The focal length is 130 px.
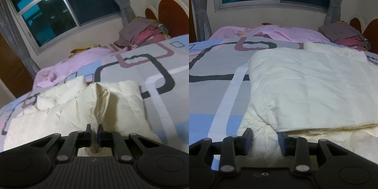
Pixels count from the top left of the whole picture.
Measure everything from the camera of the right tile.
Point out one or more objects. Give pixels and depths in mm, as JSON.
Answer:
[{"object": "large cream quilted cloth", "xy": [311, 88], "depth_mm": 183}, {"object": "pink sheet", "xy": [268, 31], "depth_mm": 512}]

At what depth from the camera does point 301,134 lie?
141mm

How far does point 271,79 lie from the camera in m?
0.191

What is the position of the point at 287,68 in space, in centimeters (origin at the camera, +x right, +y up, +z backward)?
(0.7, 4.4, -21.0)

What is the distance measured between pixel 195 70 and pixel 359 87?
37.3 cm

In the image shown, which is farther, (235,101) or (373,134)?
(235,101)

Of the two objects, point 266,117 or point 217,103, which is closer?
point 266,117

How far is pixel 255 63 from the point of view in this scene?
0.737 ft

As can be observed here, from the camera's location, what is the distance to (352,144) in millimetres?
140

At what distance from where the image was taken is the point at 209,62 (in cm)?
31.2

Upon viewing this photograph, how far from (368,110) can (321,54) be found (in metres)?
0.148

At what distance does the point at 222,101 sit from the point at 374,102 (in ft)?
0.875

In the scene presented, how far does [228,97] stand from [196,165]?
0.584 feet

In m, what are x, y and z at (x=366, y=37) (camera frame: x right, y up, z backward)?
(1.140, 0.768, -1.329)

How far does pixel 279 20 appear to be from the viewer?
158.1 centimetres

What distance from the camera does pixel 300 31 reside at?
2.437 feet

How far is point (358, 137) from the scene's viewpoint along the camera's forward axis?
0.483 ft

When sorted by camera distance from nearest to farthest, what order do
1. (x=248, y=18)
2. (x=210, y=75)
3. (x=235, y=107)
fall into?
1. (x=235, y=107)
2. (x=210, y=75)
3. (x=248, y=18)
